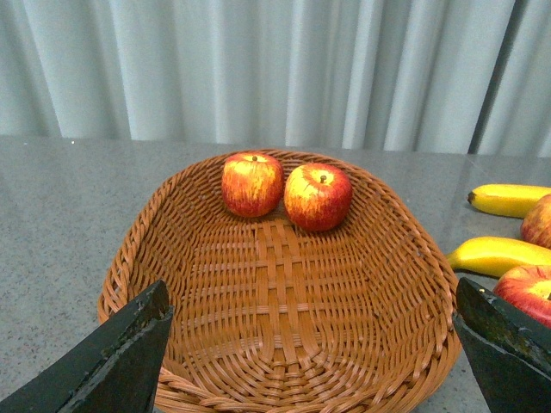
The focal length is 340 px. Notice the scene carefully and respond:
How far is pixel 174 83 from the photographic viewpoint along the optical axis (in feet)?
2.123

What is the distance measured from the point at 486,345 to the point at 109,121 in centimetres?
75.8

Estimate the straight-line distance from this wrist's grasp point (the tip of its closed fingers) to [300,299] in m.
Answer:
0.196

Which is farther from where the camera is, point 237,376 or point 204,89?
point 204,89

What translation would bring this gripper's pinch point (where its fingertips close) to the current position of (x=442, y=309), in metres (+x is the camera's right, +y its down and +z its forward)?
(0.096, 0.040, 0.112)

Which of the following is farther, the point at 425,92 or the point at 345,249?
the point at 425,92

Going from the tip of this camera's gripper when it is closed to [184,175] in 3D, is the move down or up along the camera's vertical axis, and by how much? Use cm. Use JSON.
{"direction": "up", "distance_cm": 6.1}

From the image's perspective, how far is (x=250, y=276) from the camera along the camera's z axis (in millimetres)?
313

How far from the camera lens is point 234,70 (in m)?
0.610

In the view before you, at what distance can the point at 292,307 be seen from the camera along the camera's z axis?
11.08 inches

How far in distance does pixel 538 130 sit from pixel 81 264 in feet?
2.598

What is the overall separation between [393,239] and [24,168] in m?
0.570

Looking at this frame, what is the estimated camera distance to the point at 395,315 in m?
0.256

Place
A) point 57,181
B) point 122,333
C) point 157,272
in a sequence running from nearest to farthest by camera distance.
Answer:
point 122,333, point 157,272, point 57,181

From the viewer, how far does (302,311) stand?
0.278 metres

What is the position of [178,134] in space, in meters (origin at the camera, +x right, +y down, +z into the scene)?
(-0.195, -0.156, 0.697)

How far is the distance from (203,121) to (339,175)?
0.407m

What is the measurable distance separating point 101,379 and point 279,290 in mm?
237

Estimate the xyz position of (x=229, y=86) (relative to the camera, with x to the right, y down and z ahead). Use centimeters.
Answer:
(-8.2, -22.5, 61.8)

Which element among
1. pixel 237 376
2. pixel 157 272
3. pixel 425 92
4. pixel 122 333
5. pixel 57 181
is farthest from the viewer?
pixel 425 92

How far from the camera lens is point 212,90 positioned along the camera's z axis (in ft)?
2.079

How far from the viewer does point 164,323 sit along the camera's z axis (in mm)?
94

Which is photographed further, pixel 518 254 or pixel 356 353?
pixel 518 254

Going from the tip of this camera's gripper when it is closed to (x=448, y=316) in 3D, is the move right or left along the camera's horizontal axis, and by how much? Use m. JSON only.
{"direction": "right", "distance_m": 0.096}

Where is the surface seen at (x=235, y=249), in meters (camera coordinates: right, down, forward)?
(-0.040, 0.039, 0.347)

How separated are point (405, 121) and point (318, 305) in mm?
478

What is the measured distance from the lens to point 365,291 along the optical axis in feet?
0.979
